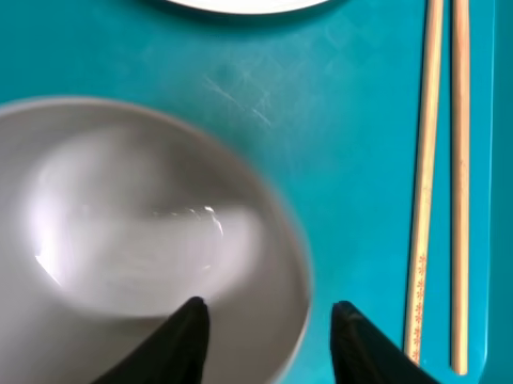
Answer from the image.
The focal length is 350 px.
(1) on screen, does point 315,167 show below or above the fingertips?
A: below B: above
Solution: B: above
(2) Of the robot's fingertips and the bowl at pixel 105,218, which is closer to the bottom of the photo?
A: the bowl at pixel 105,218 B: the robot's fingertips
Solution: B: the robot's fingertips
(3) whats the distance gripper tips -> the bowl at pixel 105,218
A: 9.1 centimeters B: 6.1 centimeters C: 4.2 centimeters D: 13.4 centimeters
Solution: A: 9.1 centimeters
